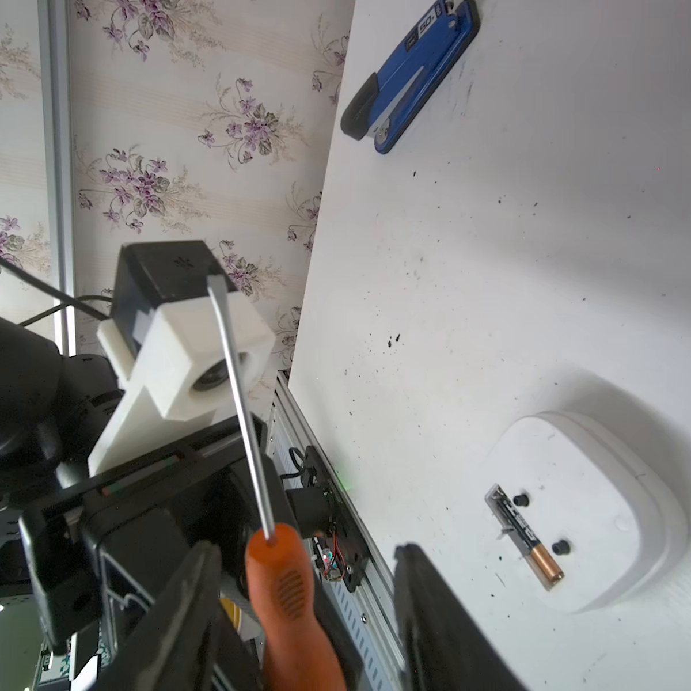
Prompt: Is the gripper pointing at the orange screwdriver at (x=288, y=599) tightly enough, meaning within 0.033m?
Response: Yes.

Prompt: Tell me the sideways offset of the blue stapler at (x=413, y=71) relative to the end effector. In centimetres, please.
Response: Right: 10.5cm.

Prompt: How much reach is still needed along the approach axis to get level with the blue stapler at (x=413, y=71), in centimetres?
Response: About 37.4cm.

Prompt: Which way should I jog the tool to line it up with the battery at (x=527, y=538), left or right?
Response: Right.

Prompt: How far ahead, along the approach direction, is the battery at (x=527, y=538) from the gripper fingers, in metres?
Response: About 0.100m.

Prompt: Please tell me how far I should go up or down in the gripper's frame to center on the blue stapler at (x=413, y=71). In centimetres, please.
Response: Up: 13.9cm.

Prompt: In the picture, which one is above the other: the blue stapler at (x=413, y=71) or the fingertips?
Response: The blue stapler at (x=413, y=71).

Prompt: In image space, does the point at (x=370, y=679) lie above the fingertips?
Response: No.

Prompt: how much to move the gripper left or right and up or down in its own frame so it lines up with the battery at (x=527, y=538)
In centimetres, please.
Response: Right: 13.8cm / down: 11.7cm.

